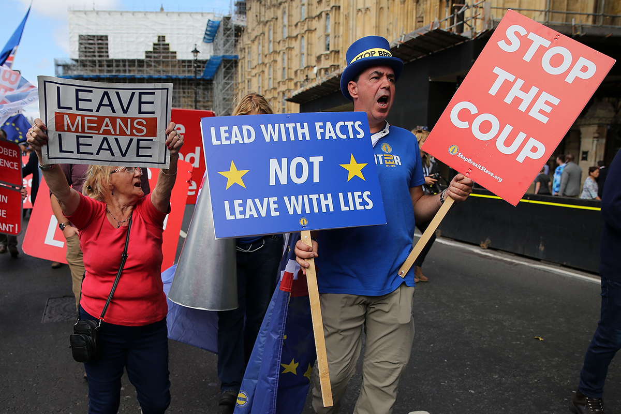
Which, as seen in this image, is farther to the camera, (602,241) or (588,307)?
(588,307)

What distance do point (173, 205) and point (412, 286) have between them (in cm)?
271

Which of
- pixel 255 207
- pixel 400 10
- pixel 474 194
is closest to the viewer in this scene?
pixel 255 207

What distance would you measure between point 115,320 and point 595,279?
20.8 ft

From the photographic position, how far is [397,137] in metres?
2.45

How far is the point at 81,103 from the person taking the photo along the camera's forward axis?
2070 millimetres

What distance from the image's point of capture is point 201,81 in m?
67.2

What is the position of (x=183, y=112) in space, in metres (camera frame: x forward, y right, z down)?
(4.45, -1.23, -0.92)

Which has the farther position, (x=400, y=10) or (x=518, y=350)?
(x=400, y=10)

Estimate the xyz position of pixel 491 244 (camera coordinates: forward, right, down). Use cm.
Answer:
(829, 328, 67)

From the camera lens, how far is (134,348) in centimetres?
231

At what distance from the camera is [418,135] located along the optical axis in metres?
5.98

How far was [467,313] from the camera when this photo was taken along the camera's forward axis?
4859 mm

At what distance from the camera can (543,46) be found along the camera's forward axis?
7.68 ft

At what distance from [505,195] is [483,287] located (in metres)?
3.85

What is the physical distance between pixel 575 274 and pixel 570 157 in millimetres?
4721

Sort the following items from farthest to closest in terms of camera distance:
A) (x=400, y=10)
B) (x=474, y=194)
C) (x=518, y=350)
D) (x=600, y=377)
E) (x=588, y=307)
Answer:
(x=400, y=10) > (x=474, y=194) > (x=588, y=307) > (x=518, y=350) > (x=600, y=377)

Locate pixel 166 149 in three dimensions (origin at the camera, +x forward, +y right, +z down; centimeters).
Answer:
(217, -68, -27)

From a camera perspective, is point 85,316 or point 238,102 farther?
point 238,102

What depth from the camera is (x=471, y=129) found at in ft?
7.89

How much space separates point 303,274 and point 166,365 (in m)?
0.85

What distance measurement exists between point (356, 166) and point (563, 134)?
1032mm

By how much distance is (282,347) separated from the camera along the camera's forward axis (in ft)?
7.69
